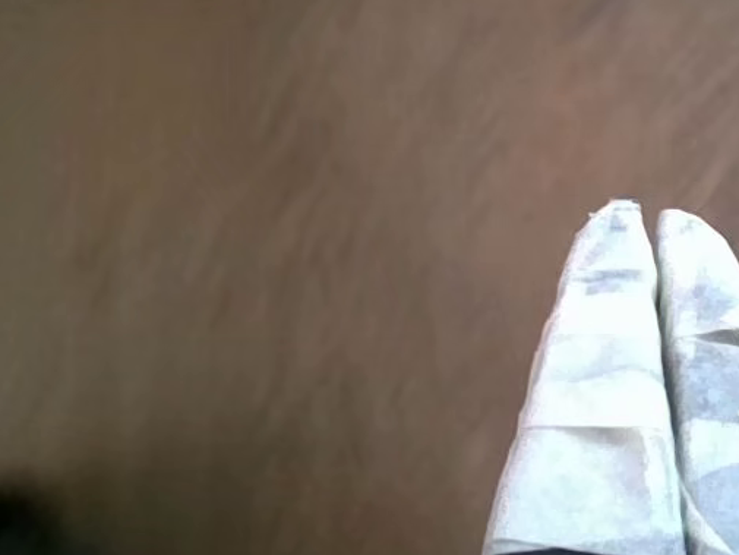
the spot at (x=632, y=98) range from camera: 587 mm.
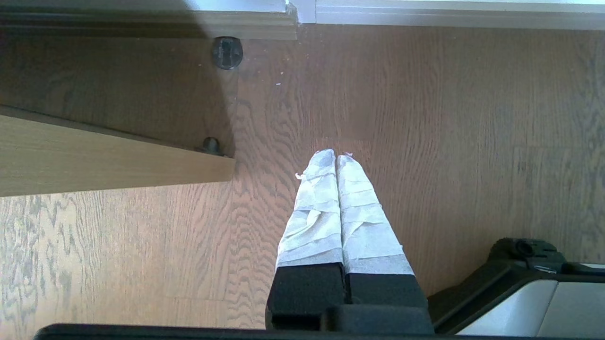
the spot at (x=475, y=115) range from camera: 590 mm.
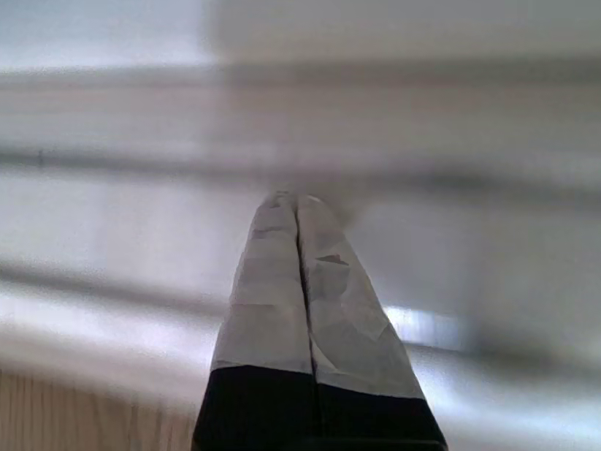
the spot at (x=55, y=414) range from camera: 227 mm.
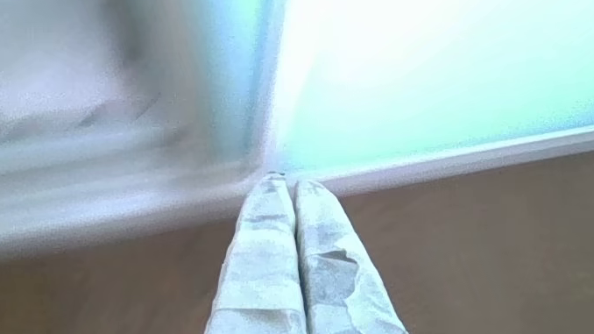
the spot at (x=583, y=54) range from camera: 595 mm.
